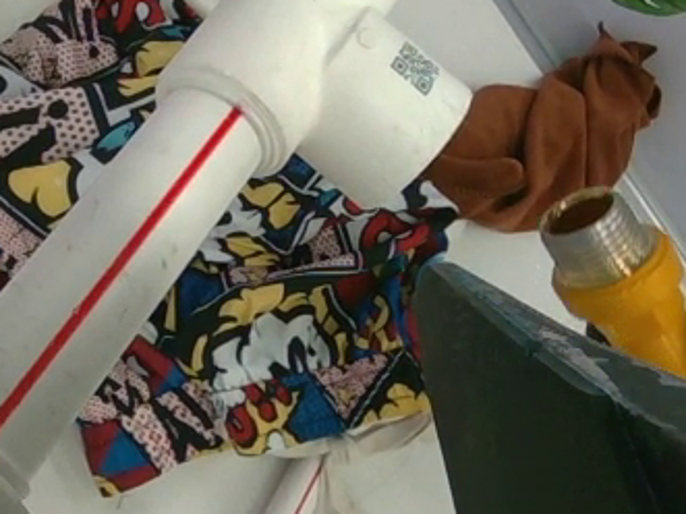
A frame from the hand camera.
Operator: I need to know if the surface at <602, 372> is closer than 40 mm to the camera. Write 1 for yes and 0 for no.
Robot: 0
Operator: How far is the surface at <521, 239> from me, looking through this camera (millimeters)?
Robot: About 737 mm.
Operator: The surface at <448, 40> or the surface at <199, 492>, farther from camera?
Robot: My answer is the surface at <448, 40>.
Operator: How much distance separates the camera from the surface at <531, 86> (millimeters)?
Robot: That's 788 mm.
Operator: For this image, determine the depth of the surface at <133, 9>. (Unit: millimeters)
Robot: Its depth is about 579 mm.
Operator: What's the depth of the surface at <59, 469> in this frame (millimeters)?
Robot: 512 mm, roughly.
Operator: Please estimate how far the surface at <602, 372> lies from the surface at <521, 239>. (Unit: millimeters)
Robot: Around 641 mm, point to point.
Operator: What's the straight distance from the surface at <59, 469> over to the surface at <531, 86> (millimeters)?
Robot: approx 502 mm
